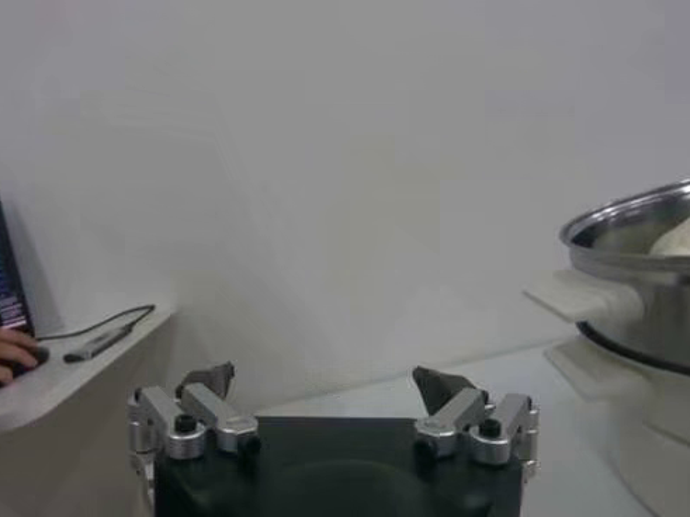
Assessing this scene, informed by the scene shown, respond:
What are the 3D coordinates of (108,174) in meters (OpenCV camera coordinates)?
(-0.366, -0.130, 0.687)

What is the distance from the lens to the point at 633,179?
65.9 centimetres

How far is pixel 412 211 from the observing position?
26.67 inches

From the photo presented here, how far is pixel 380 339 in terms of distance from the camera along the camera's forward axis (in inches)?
28.01

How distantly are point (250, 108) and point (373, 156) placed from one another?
0.623ft

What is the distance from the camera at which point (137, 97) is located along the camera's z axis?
665 mm

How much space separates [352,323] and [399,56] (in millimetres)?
387

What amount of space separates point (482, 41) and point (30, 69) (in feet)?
2.18

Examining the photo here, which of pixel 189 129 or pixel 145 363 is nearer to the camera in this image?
pixel 189 129

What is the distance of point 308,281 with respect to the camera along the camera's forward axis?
70.2cm

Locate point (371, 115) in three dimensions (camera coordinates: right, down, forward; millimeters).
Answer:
(36, -201, 657)

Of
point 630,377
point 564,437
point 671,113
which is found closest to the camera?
point 630,377

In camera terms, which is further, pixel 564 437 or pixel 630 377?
pixel 564 437

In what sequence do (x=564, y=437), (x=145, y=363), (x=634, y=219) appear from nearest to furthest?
1. (x=634, y=219)
2. (x=564, y=437)
3. (x=145, y=363)

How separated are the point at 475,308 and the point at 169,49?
586mm

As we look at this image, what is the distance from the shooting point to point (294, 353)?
0.72 metres

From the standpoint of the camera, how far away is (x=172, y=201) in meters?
0.69

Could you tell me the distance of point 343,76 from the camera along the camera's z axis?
64.9 centimetres

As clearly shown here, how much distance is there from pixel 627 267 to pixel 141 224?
0.64 metres

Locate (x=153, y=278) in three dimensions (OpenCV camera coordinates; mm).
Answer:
(-305, 32, 712)

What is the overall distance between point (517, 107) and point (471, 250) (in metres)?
0.20

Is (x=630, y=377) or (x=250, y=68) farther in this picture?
(x=250, y=68)

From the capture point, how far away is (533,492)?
42.8 centimetres
